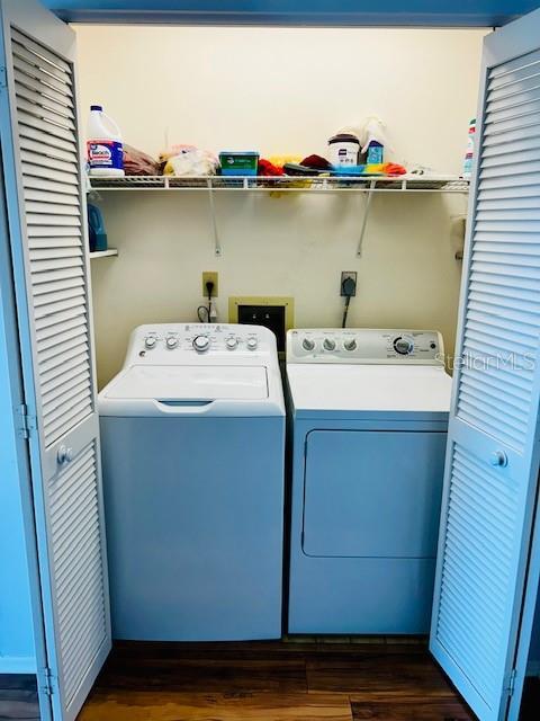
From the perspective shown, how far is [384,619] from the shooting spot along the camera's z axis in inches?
70.7

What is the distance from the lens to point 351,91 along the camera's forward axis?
2135mm

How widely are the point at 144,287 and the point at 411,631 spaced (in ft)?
5.83

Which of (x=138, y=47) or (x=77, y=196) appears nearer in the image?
(x=77, y=196)

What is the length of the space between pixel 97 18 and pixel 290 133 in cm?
101

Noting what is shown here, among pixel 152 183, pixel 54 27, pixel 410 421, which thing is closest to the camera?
pixel 54 27

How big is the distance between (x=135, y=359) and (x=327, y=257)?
0.97 m

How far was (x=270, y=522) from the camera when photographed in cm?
167

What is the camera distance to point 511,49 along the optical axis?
48.8 inches

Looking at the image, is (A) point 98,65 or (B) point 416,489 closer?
(B) point 416,489

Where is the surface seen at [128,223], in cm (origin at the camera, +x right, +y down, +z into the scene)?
(-63, -61, 225)

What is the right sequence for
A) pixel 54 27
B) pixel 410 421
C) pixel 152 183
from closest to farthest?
pixel 54 27 < pixel 410 421 < pixel 152 183

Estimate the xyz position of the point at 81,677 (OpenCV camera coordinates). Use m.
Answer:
(-0.57, 0.95, 1.51)

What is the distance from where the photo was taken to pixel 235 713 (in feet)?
5.14

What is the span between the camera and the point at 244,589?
5.67 feet

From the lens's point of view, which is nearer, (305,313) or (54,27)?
(54,27)

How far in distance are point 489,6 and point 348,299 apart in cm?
122

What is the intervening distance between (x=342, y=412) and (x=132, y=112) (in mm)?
1580

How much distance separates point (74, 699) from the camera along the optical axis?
1.46 m

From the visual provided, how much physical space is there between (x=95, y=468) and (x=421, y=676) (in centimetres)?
129

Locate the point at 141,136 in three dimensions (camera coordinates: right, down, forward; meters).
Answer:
(-0.56, -0.97, 2.17)

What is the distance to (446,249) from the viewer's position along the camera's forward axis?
2.29m

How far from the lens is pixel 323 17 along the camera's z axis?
133 centimetres
